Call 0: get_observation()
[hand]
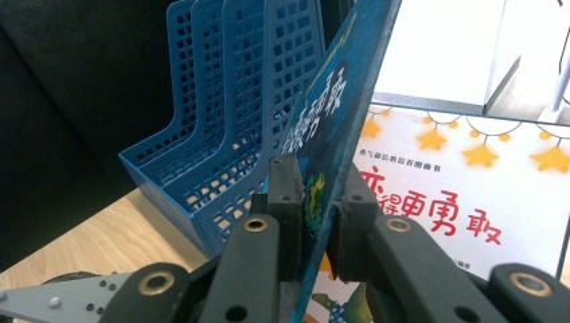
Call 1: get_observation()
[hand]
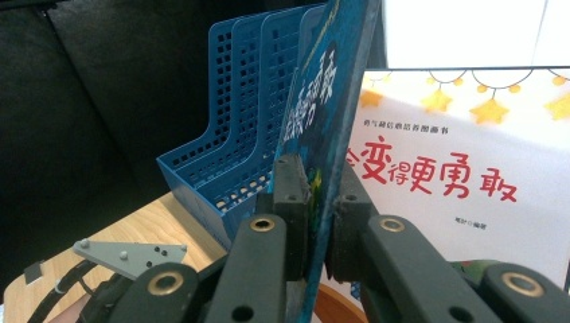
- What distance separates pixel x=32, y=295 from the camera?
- ~16.4 in.
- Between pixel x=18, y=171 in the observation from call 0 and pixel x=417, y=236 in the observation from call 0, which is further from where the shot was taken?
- Pixel x=18, y=171 in the observation from call 0.
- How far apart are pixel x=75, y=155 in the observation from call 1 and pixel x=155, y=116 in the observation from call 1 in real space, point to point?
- ~12.6 in.
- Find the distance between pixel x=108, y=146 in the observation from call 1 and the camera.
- ~44.3 in.
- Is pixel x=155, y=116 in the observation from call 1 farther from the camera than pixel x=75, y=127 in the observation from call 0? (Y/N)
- Y.
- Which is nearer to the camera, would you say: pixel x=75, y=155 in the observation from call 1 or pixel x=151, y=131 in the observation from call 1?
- Pixel x=75, y=155 in the observation from call 1.
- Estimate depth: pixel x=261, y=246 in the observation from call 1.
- ~2.5 in.
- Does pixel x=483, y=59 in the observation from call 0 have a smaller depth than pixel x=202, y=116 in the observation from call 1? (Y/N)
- N.
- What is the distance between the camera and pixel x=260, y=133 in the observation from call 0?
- ~18.4 in.
